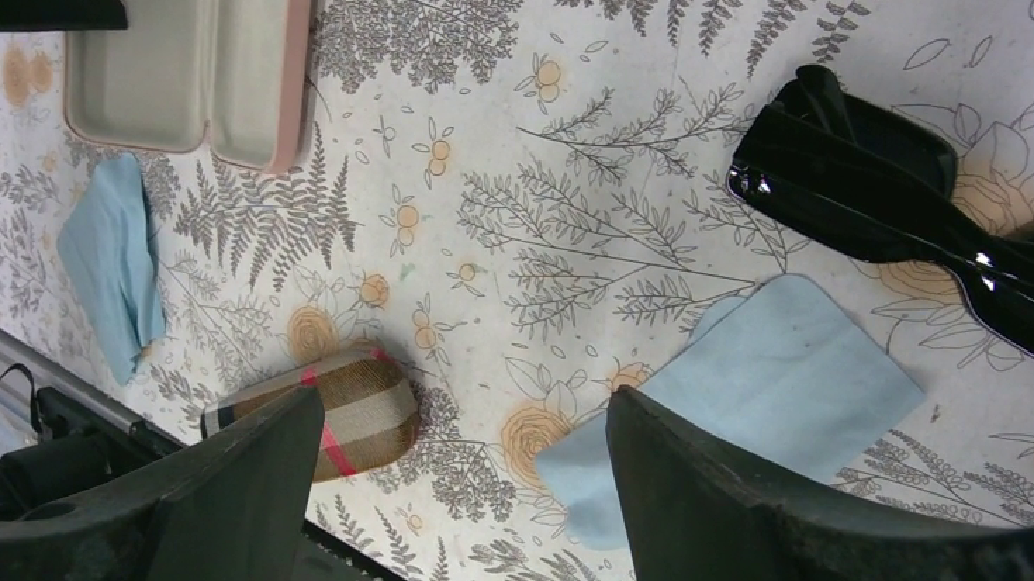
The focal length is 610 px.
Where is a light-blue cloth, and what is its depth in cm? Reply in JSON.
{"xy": [104, 231], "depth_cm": 44.0}
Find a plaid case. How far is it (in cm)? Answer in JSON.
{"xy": [373, 419], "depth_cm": 28.9}
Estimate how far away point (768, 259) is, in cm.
22.1
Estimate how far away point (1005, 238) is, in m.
0.186
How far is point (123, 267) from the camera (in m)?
0.428
